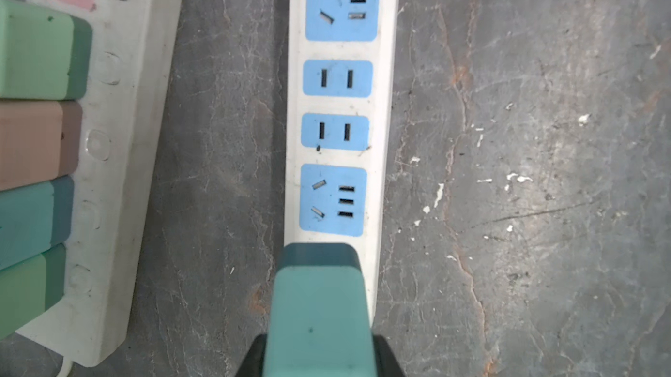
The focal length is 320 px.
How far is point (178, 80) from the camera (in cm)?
20.3
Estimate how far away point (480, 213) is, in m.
0.181
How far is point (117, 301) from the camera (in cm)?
21.7
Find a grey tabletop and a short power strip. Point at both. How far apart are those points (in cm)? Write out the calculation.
Grey tabletop: pixel (564, 170), depth: about 17.0 cm
Short power strip: pixel (340, 95), depth: about 15.7 cm
Difference across the image: about 12.3 cm
Depth difference = 17.0 - 15.7 = 1.3 cm
Straight-line distance = sqrt(difference across the image^2 + depth difference^2) = sqrt(12.3^2 + 1.3^2) = 12.4 cm
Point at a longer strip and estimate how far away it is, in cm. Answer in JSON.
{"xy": [121, 121], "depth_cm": 18.2}
